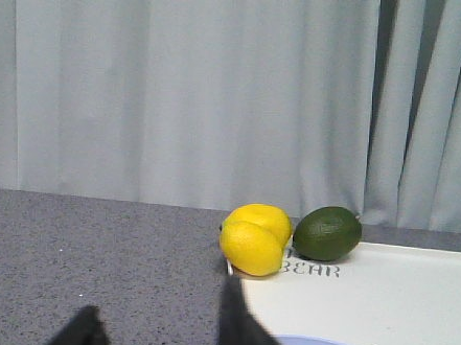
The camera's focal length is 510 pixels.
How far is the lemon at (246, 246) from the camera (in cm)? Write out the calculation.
True size ~ 7.5 cm
Opposite edges: (219, 238), (282, 258)
Size in the image = sqrt((282 - 219)**2 + (258 - 238)**2) = 66 px
Depth = focal length * true size / size in the image = 510 * 7.5 / 66 = 58.0 cm
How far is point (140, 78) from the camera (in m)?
0.718
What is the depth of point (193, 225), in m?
0.734
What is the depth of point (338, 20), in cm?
67.3
